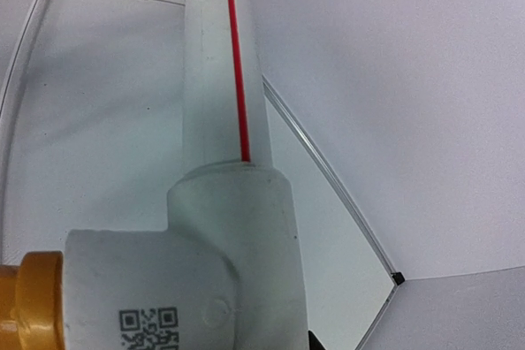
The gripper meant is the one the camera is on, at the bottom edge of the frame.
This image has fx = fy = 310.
In camera coordinates, the tee fitting at <199, 279> has a depth of 6 cm.
The horizontal offset in the image from the tool tip to the tee fitting at <199, 279> is 1 cm to the left.
